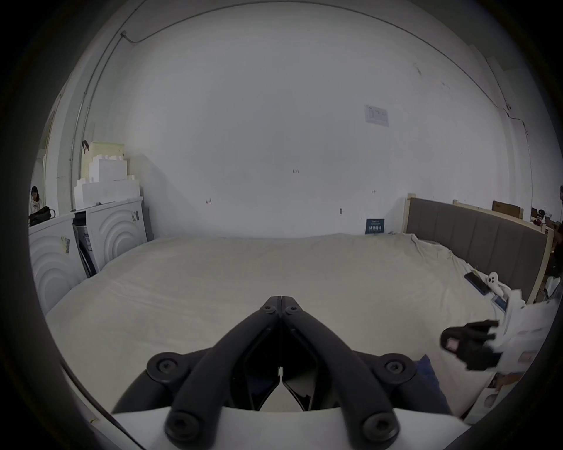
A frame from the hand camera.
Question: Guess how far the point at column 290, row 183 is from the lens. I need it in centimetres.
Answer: 113

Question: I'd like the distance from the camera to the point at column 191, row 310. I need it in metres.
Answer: 0.41

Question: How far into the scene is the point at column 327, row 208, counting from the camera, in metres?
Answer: 1.17

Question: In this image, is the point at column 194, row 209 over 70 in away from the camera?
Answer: no

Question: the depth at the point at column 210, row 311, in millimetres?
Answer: 425

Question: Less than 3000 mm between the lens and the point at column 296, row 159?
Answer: yes

